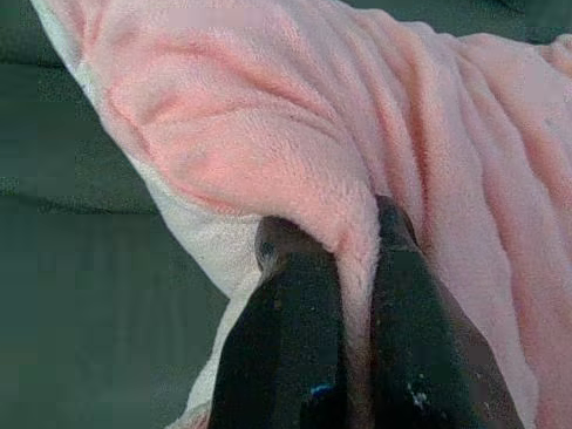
[INFO] which farther point [168, 0] or point [159, 334]: Point [159, 334]
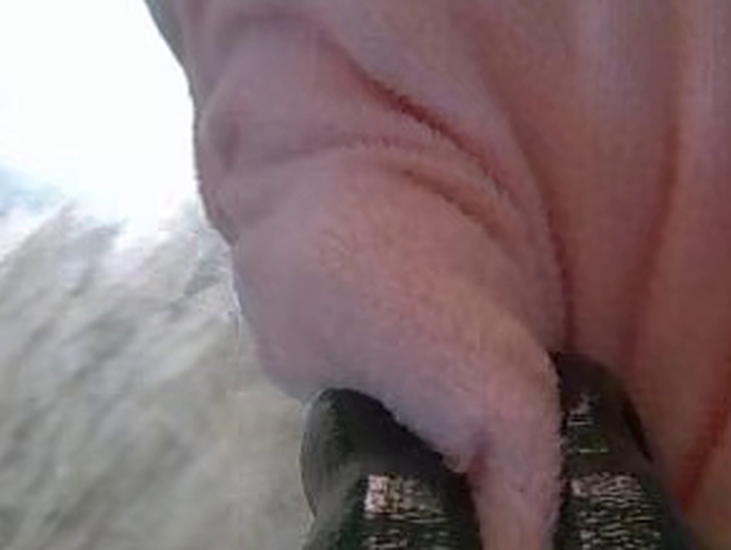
[INFO] which farther point [375, 536] or point [227, 460]: Point [227, 460]
